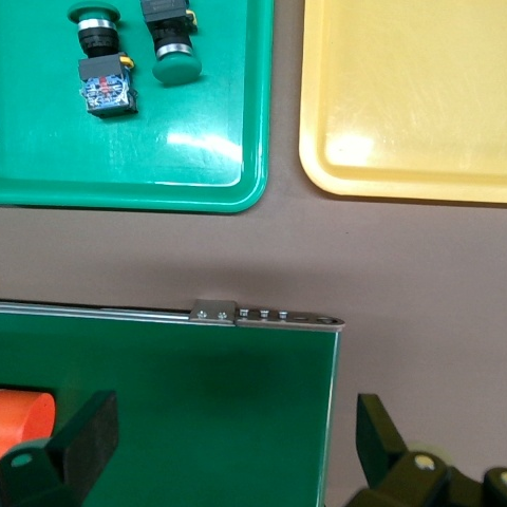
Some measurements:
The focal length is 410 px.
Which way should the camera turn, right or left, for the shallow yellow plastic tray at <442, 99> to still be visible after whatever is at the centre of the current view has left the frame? right
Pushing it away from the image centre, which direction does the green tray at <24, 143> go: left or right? left
